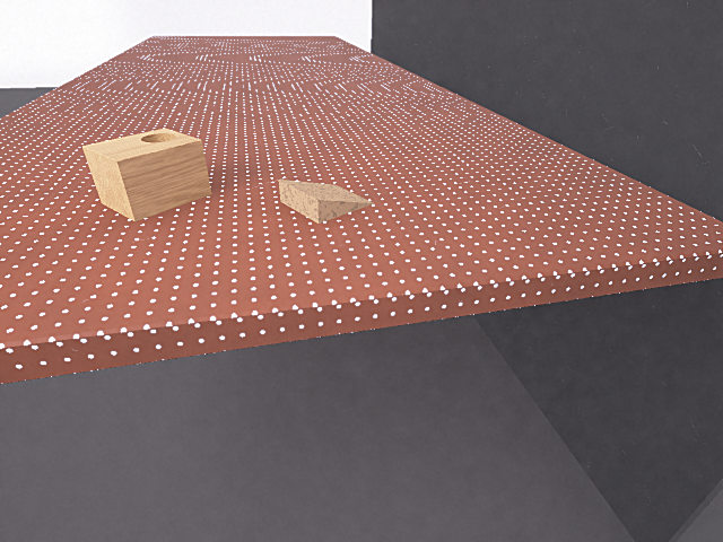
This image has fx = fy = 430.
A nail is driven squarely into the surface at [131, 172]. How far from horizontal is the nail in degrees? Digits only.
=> 0
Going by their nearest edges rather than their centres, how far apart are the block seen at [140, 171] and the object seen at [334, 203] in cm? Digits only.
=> 7.0
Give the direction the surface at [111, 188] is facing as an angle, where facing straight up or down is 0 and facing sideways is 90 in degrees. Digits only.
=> 90
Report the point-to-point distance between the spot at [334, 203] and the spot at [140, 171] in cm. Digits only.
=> 16.0
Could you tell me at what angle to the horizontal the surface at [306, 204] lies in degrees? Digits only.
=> 90
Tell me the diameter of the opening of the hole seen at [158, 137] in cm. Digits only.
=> 2.9
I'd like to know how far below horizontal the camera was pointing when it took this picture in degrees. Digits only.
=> 33
